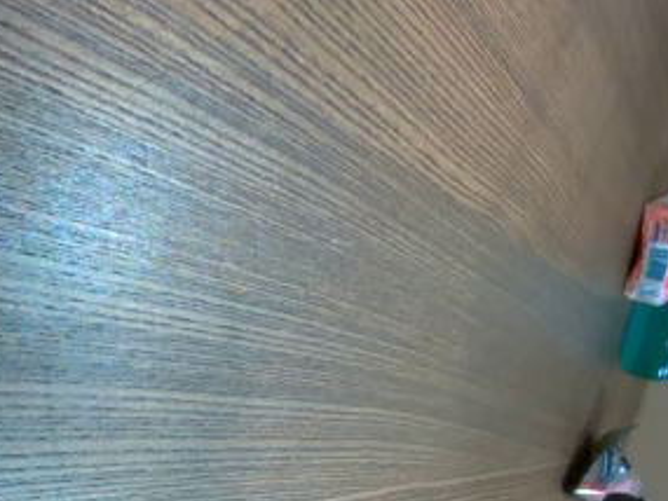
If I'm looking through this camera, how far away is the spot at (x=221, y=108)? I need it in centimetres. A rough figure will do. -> 17 centimetres
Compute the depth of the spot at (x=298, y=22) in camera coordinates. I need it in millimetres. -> 184 millimetres
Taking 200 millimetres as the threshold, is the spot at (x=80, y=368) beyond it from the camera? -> Nope
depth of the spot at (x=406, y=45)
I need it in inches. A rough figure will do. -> 9 inches
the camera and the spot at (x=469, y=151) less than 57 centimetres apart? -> Yep
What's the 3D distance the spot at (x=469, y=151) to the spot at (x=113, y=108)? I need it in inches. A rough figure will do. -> 7 inches
